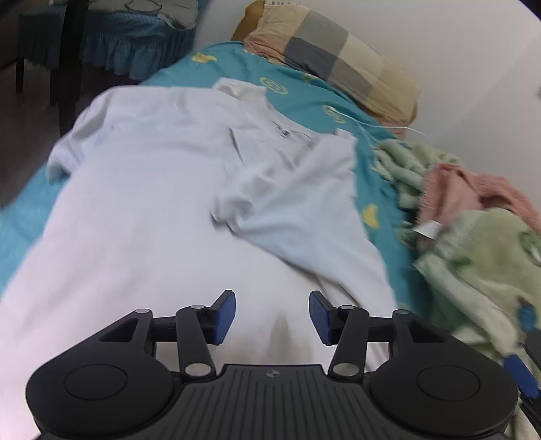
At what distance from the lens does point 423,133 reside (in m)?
1.058

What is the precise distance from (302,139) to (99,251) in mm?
368

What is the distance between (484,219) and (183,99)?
20.19 inches

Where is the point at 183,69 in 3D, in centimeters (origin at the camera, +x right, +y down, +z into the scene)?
(-18.4, -34.4, 41.4)

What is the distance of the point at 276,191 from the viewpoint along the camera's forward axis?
26.8cm

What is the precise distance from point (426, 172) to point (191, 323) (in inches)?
24.48

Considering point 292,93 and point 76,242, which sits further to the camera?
point 292,93

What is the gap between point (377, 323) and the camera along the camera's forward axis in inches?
3.64

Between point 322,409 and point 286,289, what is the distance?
0.638 feet

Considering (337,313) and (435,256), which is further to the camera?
(435,256)

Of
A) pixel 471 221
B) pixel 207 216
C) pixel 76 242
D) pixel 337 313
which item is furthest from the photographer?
pixel 471 221

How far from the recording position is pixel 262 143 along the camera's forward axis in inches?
13.69

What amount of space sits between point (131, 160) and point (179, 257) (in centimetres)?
11.8

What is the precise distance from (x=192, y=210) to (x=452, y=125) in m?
1.380

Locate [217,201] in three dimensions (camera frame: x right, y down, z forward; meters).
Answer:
(-0.055, -0.034, 0.244)

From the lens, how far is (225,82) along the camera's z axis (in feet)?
1.133

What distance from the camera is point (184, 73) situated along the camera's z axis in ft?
1.324

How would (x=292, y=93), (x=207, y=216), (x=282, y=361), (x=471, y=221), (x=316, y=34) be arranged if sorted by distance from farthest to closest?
(x=316, y=34) > (x=292, y=93) > (x=471, y=221) > (x=207, y=216) > (x=282, y=361)

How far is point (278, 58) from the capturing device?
0.633 meters

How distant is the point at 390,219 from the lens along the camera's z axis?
0.504 metres

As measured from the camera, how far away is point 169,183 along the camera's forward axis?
0.772ft

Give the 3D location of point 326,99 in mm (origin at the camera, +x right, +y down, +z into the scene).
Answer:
(152, -385, 627)

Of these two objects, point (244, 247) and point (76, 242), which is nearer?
point (76, 242)
